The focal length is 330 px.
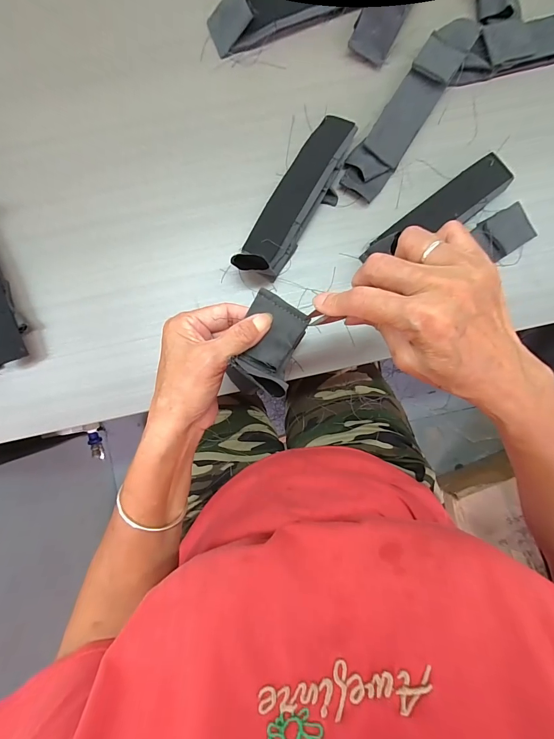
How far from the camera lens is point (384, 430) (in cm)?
45.3

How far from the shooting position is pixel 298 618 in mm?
194

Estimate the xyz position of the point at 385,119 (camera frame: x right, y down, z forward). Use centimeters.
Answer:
(12.3, -28.3, 37.6)

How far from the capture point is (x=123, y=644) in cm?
18.8

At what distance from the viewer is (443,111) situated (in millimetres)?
392

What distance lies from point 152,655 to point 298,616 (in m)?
0.082

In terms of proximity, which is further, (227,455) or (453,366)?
(227,455)

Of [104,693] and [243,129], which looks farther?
[243,129]

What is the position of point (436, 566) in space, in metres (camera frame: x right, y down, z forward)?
(0.100, 0.123, 0.207)

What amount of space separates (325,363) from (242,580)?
0.806 feet

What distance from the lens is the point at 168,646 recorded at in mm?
180

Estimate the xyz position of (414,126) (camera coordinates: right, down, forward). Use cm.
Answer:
(15.7, -27.8, 37.9)

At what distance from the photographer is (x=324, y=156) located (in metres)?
0.368

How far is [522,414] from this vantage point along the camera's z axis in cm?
21.2

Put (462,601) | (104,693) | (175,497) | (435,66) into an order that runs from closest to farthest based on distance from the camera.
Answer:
(104,693) → (462,601) → (175,497) → (435,66)

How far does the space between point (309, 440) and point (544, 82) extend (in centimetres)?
53.5

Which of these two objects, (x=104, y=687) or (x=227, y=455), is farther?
(x=227, y=455)

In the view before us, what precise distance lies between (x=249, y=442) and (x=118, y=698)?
0.316 meters

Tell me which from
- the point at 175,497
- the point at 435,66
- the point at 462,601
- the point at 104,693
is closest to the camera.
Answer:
the point at 104,693

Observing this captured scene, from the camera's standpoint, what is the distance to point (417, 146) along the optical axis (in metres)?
0.390

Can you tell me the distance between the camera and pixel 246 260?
13.49 inches

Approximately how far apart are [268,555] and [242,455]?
23.8cm

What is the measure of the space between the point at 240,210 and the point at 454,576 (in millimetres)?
391
